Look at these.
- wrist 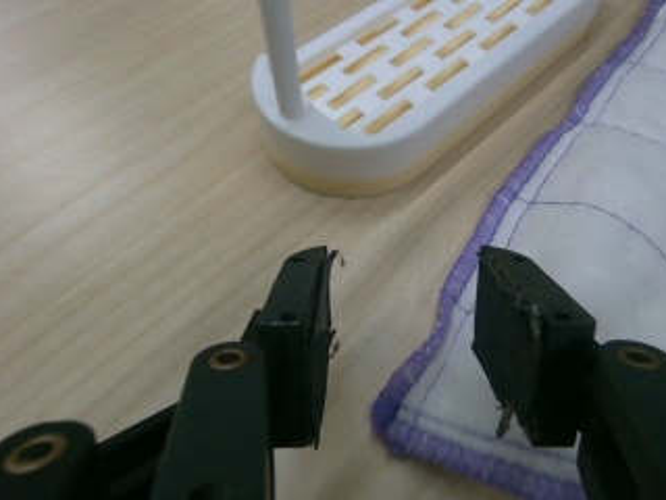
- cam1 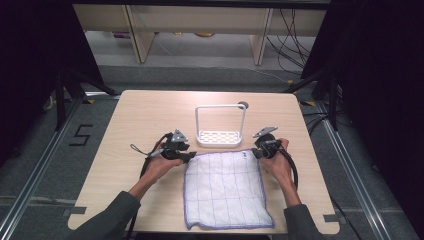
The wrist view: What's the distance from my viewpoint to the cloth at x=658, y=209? ~5.6 inches
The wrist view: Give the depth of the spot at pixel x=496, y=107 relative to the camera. ~6.5 inches
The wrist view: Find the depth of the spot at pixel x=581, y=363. ~2.7 inches
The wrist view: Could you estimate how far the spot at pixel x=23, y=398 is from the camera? ~5.0 inches
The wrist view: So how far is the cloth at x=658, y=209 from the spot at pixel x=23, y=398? ~7.9 inches
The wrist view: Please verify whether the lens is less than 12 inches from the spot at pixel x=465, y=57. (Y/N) Y
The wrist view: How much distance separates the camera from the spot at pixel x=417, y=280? ~5.4 inches
